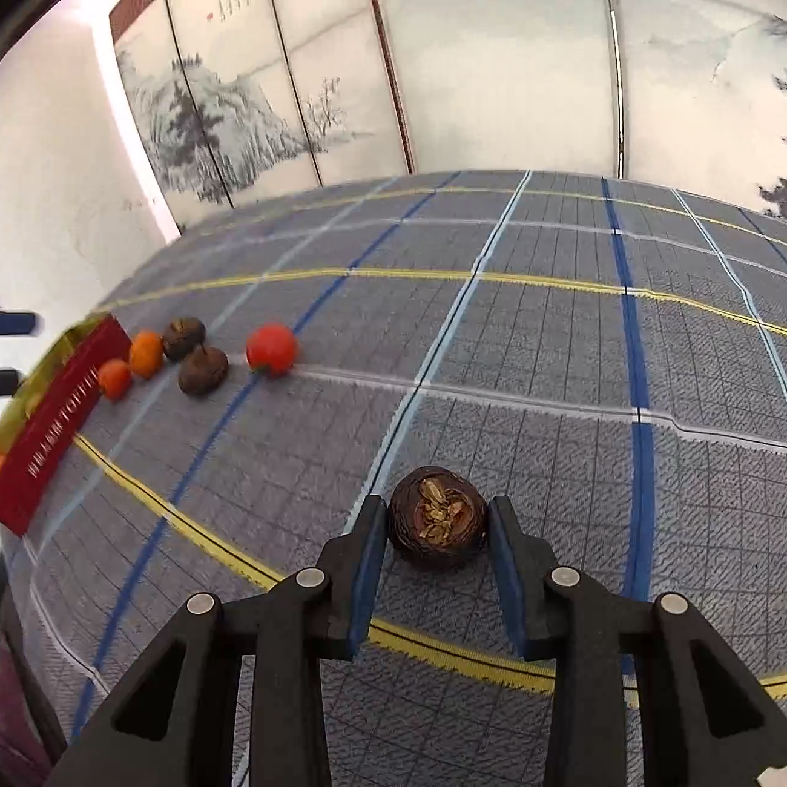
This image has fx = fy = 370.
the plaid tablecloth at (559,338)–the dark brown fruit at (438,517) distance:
129 mm
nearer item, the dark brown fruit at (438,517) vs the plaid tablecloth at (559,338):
the dark brown fruit
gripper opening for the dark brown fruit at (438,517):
29 mm
